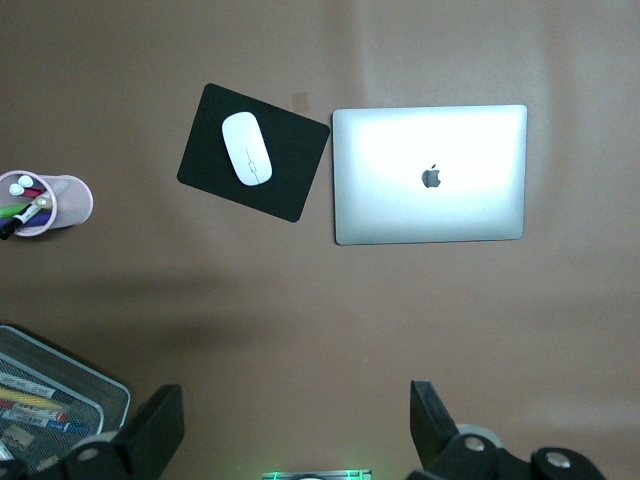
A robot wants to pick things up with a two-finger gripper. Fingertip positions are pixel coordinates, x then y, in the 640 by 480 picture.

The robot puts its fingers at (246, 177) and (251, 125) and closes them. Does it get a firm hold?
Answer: No

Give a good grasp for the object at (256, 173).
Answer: [[225, 157], [271, 142]]

